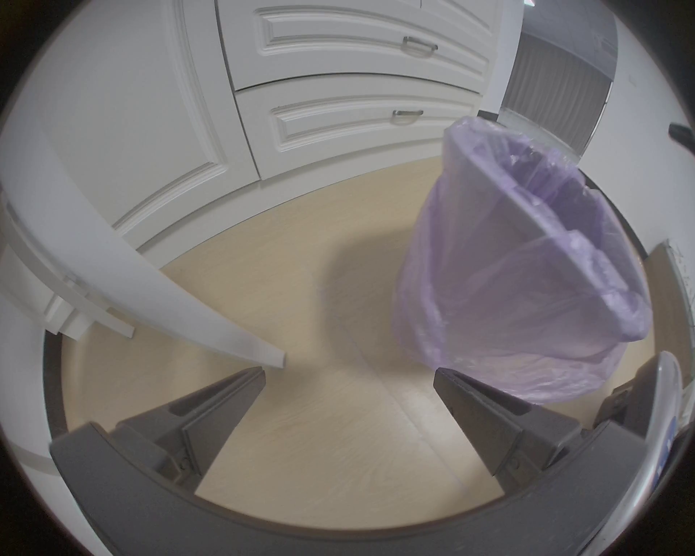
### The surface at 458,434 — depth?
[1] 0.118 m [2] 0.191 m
[2]

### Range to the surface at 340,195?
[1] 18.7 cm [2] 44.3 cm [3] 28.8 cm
[2]

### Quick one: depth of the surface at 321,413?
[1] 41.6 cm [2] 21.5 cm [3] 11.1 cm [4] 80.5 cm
[2]

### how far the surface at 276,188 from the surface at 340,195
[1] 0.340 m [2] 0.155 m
[2]

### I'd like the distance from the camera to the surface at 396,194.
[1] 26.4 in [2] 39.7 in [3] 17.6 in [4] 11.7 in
[3]

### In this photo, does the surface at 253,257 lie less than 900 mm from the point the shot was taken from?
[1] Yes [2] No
[1]

